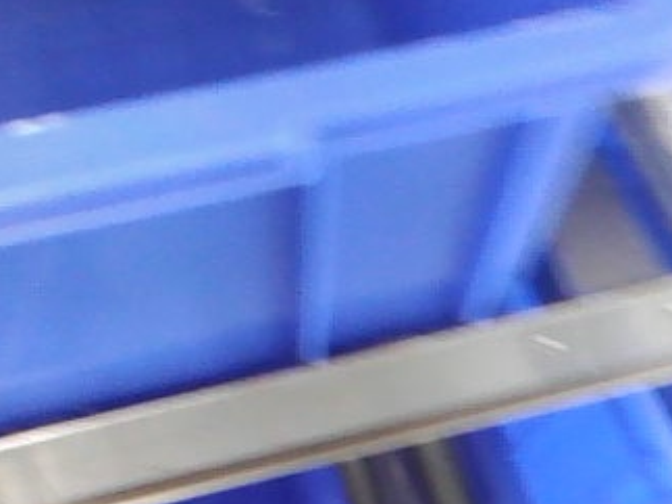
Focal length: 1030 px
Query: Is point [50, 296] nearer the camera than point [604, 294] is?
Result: Yes
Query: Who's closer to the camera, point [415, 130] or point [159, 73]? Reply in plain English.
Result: Point [415, 130], it seems.
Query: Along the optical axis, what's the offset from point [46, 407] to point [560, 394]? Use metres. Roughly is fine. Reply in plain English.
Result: 0.07 metres farther.
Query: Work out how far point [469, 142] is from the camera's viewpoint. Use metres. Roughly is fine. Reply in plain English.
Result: I'd say 0.31 metres.
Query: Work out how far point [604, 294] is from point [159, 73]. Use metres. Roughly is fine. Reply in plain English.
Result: Roughly 0.24 metres in a straight line.
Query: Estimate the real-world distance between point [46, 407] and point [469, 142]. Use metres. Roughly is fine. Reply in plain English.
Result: I get 0.19 metres.
